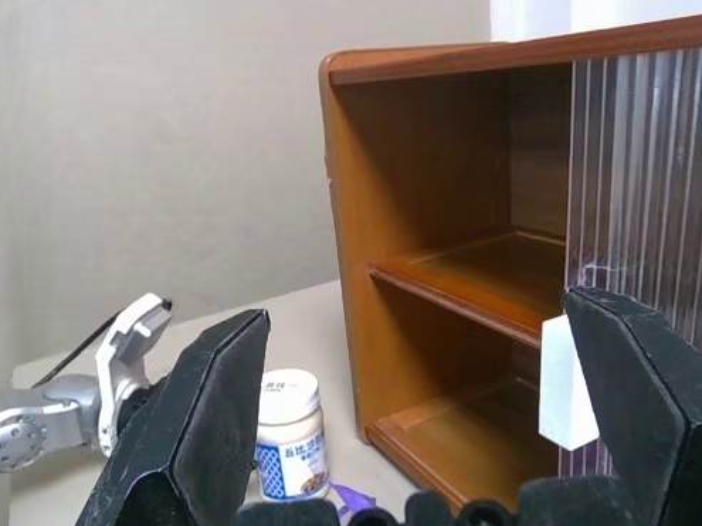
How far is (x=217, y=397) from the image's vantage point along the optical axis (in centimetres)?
8.3

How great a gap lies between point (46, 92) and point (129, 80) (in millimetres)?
100

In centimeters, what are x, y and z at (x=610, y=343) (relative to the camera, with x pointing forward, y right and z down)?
(8.8, 4.1, 1.3)

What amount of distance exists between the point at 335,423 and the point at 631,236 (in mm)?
318

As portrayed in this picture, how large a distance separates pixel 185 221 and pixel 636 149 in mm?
658

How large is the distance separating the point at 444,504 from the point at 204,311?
2.644 ft

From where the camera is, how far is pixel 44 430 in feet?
1.266

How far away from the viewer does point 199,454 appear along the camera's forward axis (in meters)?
0.074

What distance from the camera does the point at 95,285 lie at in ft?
2.488

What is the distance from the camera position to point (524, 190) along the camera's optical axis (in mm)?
484

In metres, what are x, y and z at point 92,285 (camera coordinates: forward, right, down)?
(0.757, -0.350, 0.031)

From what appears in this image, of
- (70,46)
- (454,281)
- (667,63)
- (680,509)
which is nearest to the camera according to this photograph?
(680,509)

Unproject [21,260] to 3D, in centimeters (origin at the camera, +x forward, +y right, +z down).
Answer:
(71.3, -42.2, -0.4)

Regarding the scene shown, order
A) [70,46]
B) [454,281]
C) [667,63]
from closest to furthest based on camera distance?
[667,63], [454,281], [70,46]

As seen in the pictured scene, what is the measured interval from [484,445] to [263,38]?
0.610 m

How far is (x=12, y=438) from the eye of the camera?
14.80 inches

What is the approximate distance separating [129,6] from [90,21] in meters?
0.052

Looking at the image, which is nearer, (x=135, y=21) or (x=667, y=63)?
(x=667, y=63)

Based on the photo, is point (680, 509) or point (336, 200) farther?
point (336, 200)

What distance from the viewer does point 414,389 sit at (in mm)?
474

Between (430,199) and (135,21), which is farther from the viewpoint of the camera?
(135,21)

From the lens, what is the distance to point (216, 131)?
77.6cm

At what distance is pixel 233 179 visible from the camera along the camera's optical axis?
0.804 metres
